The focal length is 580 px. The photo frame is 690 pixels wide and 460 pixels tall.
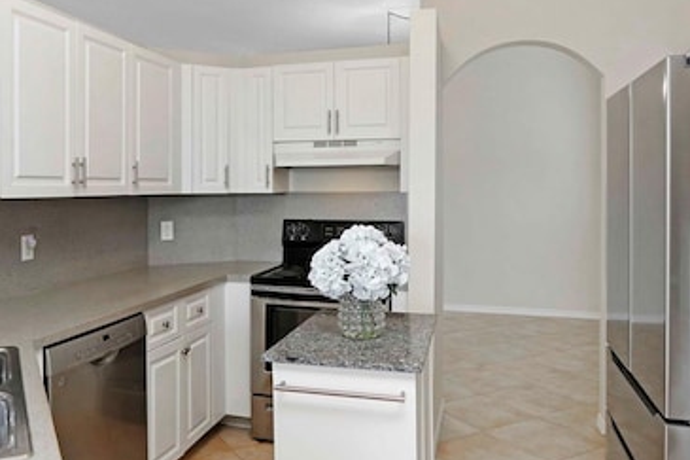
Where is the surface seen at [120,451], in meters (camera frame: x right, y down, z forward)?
(-0.93, 0.91, 2.39)

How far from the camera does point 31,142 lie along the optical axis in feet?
7.48

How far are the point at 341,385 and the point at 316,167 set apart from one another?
2.19 meters

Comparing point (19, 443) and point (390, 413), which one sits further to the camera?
point (390, 413)

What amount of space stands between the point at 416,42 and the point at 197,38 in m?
3.87

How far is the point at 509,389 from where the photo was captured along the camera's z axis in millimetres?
4265

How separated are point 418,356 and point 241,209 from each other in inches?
96.1

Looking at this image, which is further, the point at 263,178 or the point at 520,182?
the point at 520,182

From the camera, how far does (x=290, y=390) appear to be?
183cm

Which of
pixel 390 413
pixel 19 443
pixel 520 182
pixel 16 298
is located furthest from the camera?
pixel 520 182

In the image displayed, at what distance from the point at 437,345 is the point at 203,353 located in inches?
49.2

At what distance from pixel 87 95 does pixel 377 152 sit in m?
1.64

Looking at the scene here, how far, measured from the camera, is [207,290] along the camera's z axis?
126 inches

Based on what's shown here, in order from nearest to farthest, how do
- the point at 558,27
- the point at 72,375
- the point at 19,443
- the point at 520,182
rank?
the point at 19,443, the point at 72,375, the point at 558,27, the point at 520,182

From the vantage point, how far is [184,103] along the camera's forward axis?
3475 mm

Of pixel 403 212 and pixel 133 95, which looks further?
pixel 403 212

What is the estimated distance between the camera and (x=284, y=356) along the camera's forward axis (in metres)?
1.82

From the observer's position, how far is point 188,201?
3.95 m

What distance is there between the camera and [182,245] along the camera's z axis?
12.9 ft

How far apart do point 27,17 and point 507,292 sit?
562 cm

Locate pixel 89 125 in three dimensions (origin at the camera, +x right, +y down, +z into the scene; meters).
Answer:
(-1.19, -0.49, 2.65)

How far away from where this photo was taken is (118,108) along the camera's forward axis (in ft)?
9.40

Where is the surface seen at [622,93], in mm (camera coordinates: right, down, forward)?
(1083, -536, 2332)
